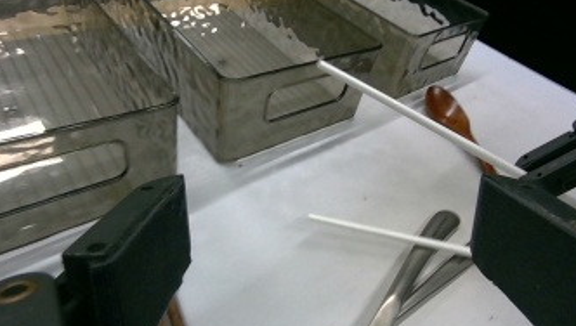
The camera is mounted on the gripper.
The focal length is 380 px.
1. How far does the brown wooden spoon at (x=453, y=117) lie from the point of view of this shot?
approximately 367 mm
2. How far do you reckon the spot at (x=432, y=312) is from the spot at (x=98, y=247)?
approximately 220 mm
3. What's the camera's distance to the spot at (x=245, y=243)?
approximately 243 mm
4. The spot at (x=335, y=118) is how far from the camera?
approximately 344 mm
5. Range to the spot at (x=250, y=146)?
approximately 293 mm
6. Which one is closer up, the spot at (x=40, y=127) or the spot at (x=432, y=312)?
the spot at (x=432, y=312)
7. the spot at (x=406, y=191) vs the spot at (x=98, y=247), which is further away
the spot at (x=406, y=191)
